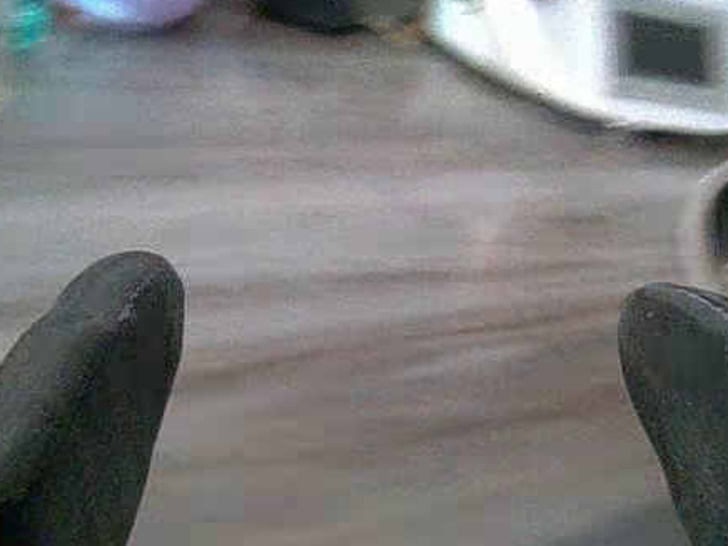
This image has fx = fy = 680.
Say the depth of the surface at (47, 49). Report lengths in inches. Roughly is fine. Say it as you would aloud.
Sixteen inches.

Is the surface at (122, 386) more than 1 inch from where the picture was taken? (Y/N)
Y.

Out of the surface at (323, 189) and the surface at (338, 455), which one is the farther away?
The surface at (323, 189).

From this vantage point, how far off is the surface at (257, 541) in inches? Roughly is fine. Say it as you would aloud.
Six inches.

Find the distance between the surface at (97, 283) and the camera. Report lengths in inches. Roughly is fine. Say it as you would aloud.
Three inches.

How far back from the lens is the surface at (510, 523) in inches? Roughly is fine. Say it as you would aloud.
Seven inches.

